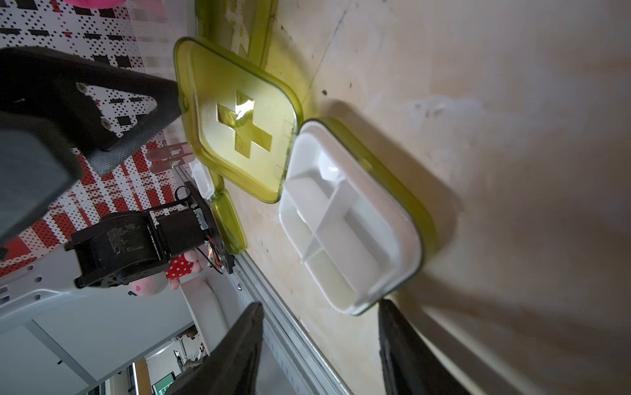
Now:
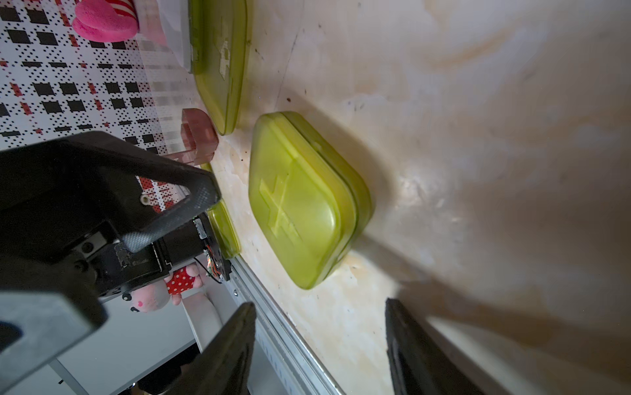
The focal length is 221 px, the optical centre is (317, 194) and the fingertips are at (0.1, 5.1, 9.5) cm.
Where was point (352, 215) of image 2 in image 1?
[418, 256]
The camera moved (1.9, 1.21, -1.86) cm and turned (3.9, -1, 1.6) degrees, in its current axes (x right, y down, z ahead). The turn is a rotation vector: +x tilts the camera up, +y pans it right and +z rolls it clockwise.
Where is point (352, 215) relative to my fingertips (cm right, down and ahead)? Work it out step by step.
Same point in image 1: (418, 256)
Lens distortion: small
Without the rotation = (418, 256) rotated by (-3.9, 1, -1.6) degrees = (427, 270)
Parallax in x = 427 - 352 = 75 px
Pixels from centre = 427 - 317 = 110 px
Depth = (focal length * move right - pixels from centre * move ahead) / parallax = (221 * 1.9 - 110 * (-1.86)) / 75 = (419.9 - (-204.6)) / 75 = 624.5 / 75 = 8.3 cm
Right of the camera = (x - centre x) * depth / focal length = (352 - 317) * 8.3 / 221 = 1.3 cm
Down from the camera = (y - centre y) * depth / focal length = (215 - 194) * 8.3 / 221 = 0.8 cm
Offset = (right, down, depth) - fingertips = (1.3, 0.8, 8.3) - (0.1, 5.1, 9.5) = (1.2, -4.3, -1.2) cm
If I closed now, would that point be between the fingertips? no
